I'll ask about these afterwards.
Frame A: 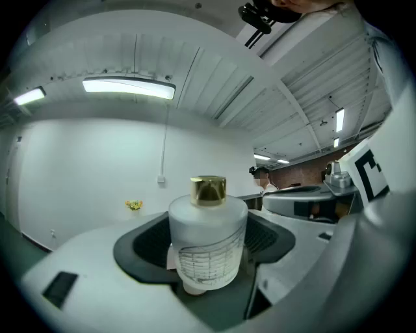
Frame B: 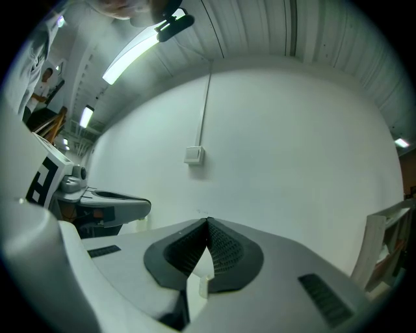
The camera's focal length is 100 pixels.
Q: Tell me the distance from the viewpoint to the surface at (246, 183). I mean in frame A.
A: 1937 mm.
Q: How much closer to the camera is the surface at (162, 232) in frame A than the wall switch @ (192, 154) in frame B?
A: 384 mm.
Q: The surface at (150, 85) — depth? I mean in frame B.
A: 1141 mm.
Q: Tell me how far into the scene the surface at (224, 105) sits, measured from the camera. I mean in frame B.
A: 548 mm.
